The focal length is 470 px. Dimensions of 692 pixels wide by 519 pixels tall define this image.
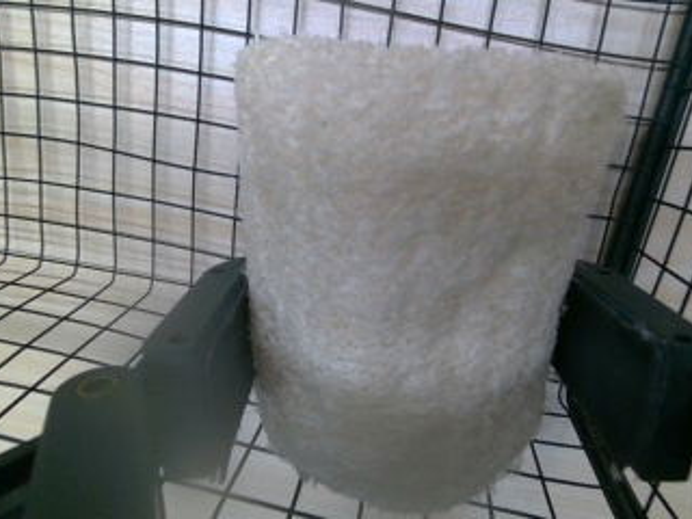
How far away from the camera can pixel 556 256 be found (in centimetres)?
6.4

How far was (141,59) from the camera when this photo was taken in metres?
0.14

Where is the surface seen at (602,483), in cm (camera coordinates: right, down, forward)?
(5.9, 5.1, 10.5)

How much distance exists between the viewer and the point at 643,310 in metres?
0.07

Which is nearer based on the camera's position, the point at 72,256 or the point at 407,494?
the point at 407,494

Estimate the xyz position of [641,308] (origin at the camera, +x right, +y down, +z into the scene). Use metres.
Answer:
(0.047, 0.008, 0.074)

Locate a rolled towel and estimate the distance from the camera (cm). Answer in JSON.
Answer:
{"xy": [411, 271], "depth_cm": 5.8}

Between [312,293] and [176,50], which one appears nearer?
[312,293]

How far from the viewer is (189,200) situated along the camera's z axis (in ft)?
0.48

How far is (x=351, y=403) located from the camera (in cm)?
7.0

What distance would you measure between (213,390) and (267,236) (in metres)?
0.03

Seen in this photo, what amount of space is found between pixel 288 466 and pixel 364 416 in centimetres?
11.2

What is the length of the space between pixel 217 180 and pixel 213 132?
0.045 ft

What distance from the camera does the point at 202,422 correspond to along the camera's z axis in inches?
2.73

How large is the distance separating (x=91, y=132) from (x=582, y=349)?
14.6 cm

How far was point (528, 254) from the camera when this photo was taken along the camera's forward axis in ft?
0.20

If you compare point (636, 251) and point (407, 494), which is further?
point (636, 251)

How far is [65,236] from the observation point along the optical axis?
0.16 metres
